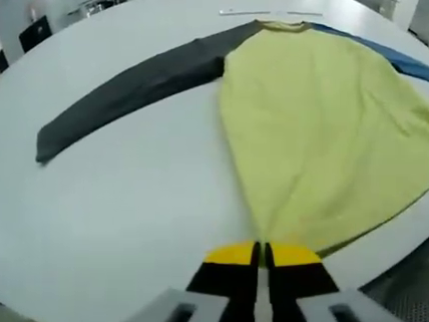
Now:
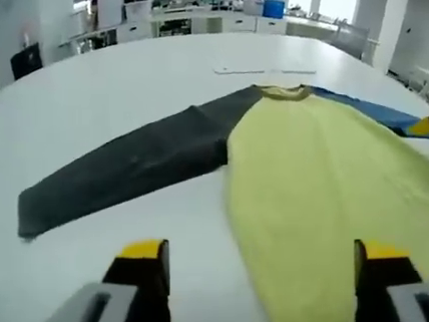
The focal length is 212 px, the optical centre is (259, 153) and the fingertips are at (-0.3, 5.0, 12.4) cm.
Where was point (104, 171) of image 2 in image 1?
[113, 95]
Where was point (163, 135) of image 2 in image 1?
[168, 61]
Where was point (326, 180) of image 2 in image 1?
[315, 98]
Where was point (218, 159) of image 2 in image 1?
[215, 76]
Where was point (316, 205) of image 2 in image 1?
[302, 115]
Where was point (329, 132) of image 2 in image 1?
[322, 59]
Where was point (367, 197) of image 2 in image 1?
[354, 114]
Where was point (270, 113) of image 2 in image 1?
[267, 42]
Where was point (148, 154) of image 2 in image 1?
[153, 77]
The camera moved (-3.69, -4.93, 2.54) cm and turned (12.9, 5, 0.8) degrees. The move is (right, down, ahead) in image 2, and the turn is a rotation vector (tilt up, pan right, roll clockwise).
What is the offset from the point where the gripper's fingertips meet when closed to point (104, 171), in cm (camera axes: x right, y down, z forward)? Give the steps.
Match in image 1: (113, 95)
Lens distortion: too large to triangulate
Depth by eye ~ 21.2 cm
Right of the camera ~ -19.4 cm
Down from the camera ~ 2.2 cm
From the fingertips = (right, down, depth) - fingertips = (-19.4, 2.2, 21.2) - (-0.3, 5.0, 12.4) = (-19.1, -2.8, 8.8) cm
Is that point where the fingertips would close? no
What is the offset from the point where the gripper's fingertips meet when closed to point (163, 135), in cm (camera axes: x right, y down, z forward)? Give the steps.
Match in image 1: (168, 61)
Lens distortion: too large to triangulate
Depth by eye ~ 27.6 cm
Right of the camera ~ -13.5 cm
Down from the camera ~ -2.5 cm
From the fingertips = (right, down, depth) - fingertips = (-13.5, -2.5, 27.6) - (-0.3, 5.0, 12.4) = (-13.2, -7.5, 15.2) cm
Is that point where the fingertips would close? no
